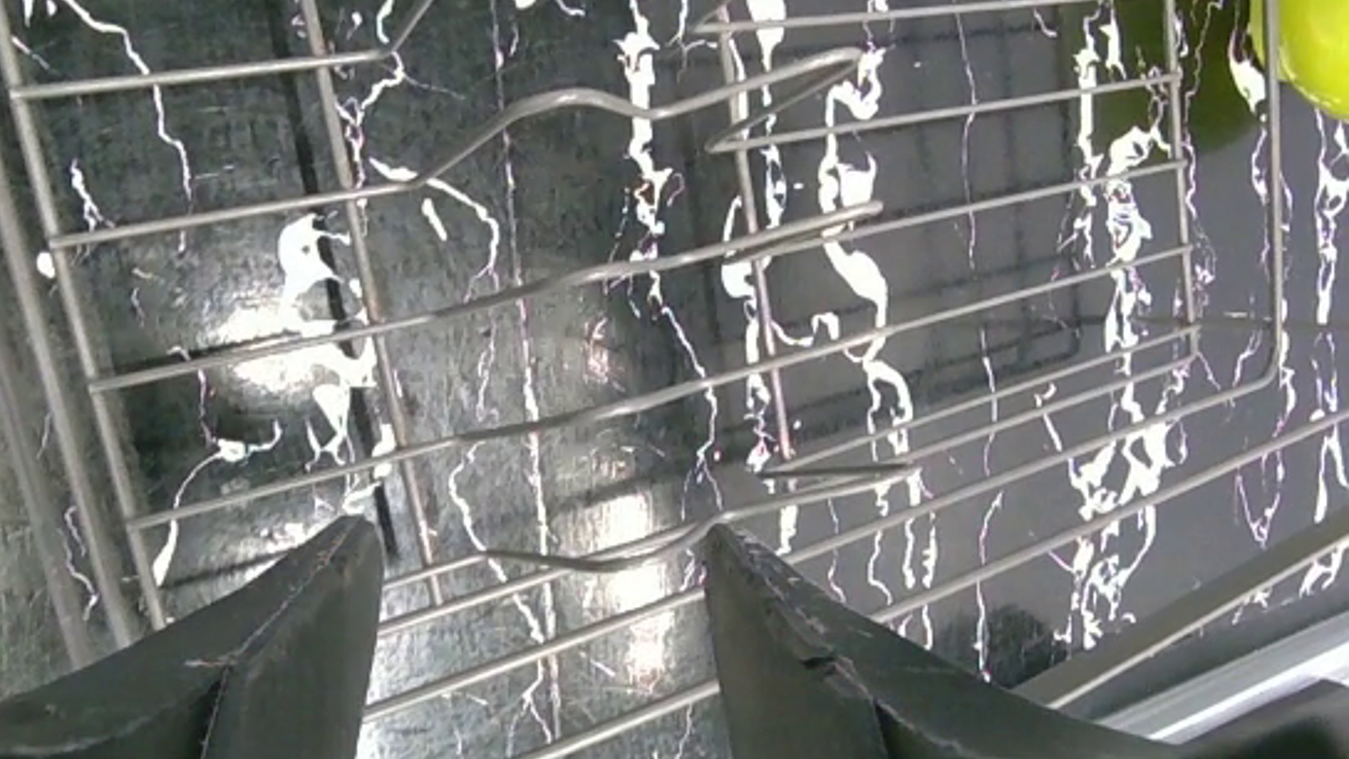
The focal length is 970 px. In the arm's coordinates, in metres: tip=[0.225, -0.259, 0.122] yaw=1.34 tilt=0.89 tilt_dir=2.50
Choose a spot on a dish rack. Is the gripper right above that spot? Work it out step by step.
Dish rack: at (1087, 336)
Spot straight below the gripper: (363, 471)
Error right in the image ~ 0.277 m
Error up in the image ~ 0.040 m
Image right, in the arm's axes = (cos(yaw), sin(yaw)) = (cos(1.34), sin(1.34)) = (0.229, 0.973)
Image up, in the arm's axes = (-sin(yaw), cos(yaw)) = (-0.973, 0.229)
Move = error right * image right + error up * image up = 0.277 * (0.229, 0.973) + 0.040 * (-0.973, 0.229) = (0.025, 0.279) m
New position = tip + move = (0.225, -0.259) + (0.025, 0.279) = (0.250, 0.020) m
Distance to move = sqrt(0.025**2 + 0.279**2) = 0.280 m
Lined up (within 0.02 m)? 0.280 >= 0.02, so no
